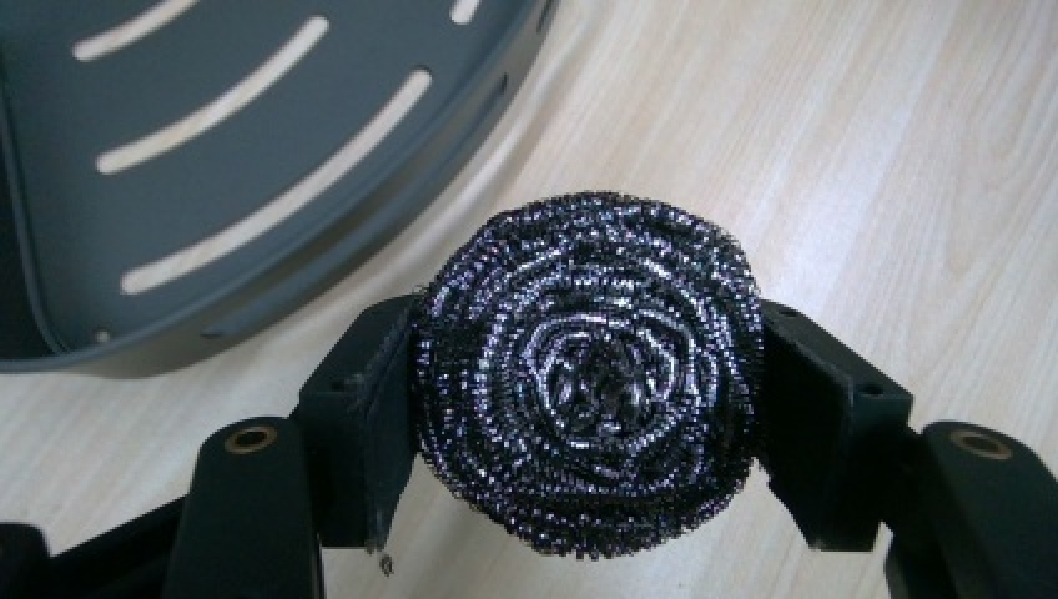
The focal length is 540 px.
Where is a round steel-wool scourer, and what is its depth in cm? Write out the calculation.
Location: (590, 345)
Endpoints: (587, 193), (587, 555)
Span in the image = 555 − 193 = 362 px
Real span ≈ 5.6 cm
Depth = focal length × real span / span in the image = 540 × 5.6 / 362 = 8.4 cm
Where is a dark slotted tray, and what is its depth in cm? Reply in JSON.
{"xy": [111, 218], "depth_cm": 16.8}
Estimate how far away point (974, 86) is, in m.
0.206
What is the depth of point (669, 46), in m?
0.198
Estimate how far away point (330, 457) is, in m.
0.068
